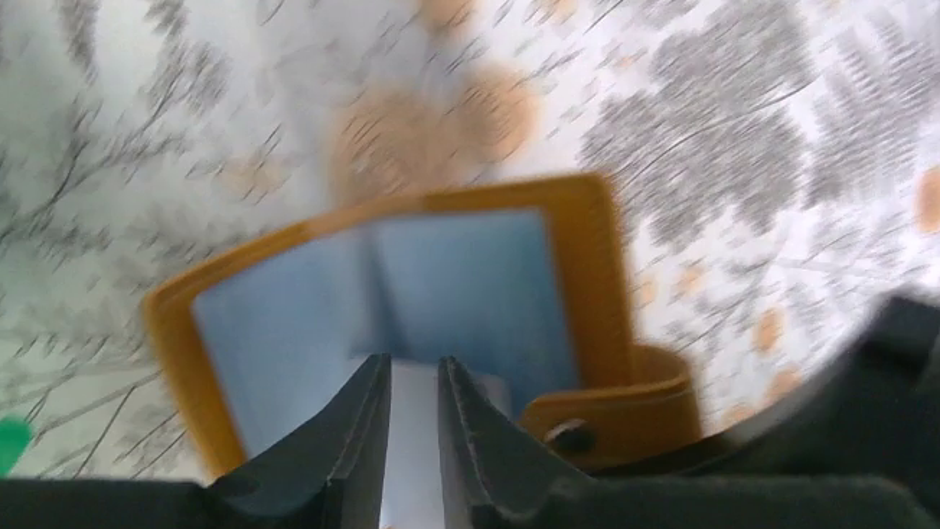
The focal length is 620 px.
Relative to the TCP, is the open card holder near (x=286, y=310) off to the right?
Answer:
no
